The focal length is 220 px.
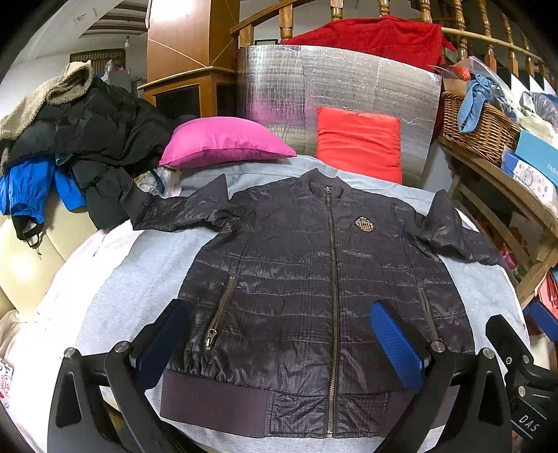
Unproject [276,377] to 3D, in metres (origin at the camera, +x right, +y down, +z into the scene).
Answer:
(-0.001, 0.167, 0.218)

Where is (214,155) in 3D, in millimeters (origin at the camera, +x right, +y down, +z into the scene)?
(-182, -236, 570)

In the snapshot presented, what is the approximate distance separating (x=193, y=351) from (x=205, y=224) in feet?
0.987

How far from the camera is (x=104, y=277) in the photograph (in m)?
0.359

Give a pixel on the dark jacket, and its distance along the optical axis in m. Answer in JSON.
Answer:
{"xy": [314, 279], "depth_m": 0.349}

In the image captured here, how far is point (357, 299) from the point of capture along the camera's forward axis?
12.10 inches

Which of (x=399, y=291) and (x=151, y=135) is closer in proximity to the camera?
(x=399, y=291)

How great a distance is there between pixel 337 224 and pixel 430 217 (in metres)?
0.239

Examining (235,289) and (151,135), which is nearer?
(235,289)

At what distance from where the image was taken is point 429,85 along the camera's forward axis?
0.609m

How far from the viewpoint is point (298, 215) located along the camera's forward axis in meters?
0.504

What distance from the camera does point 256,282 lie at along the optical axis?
34.7 cm

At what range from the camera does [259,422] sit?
0.583 feet

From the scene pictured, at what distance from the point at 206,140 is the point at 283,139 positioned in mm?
586

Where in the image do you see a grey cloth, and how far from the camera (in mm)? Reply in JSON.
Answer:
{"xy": [122, 279], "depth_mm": 357}

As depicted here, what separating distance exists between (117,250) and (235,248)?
32.2 cm

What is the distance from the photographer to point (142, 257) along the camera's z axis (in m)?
0.408

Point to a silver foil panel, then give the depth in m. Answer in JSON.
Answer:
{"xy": [314, 80], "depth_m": 0.794}

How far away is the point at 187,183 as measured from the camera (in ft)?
2.109
